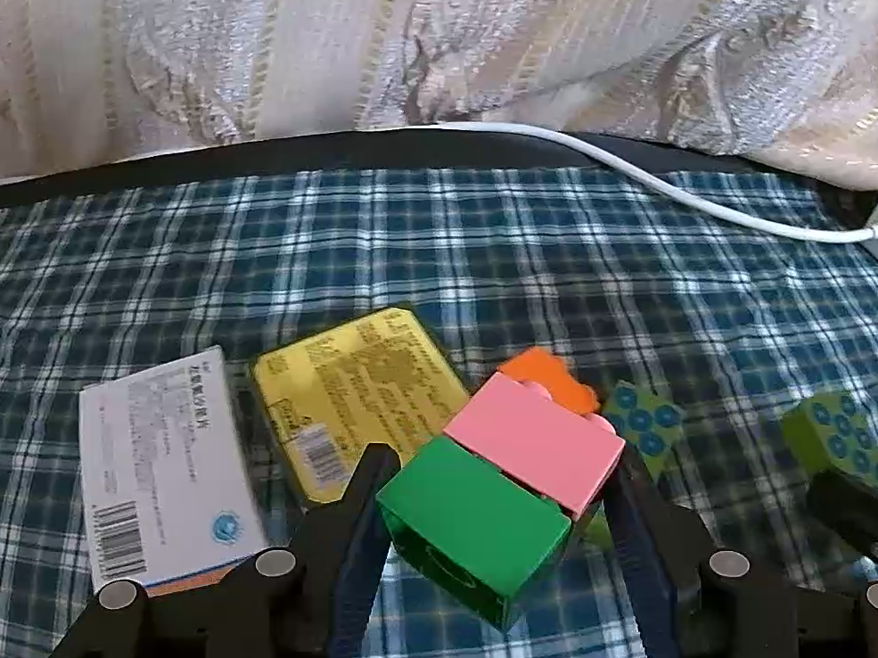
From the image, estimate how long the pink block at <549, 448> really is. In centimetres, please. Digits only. 3.1
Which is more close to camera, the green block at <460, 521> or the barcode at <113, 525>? green block
